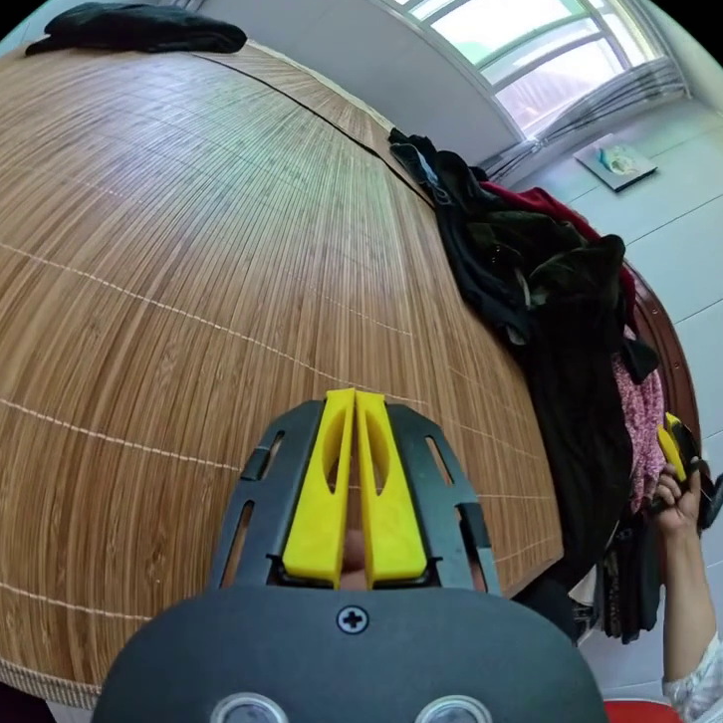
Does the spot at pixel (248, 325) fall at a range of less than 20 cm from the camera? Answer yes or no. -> Yes.
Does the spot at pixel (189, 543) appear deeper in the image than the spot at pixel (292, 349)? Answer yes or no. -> No.
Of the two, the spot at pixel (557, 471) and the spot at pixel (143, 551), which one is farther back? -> spot at pixel (557, 471)
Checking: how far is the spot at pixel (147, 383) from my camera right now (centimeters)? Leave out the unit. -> 9.6
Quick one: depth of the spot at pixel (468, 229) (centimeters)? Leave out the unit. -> 55.8
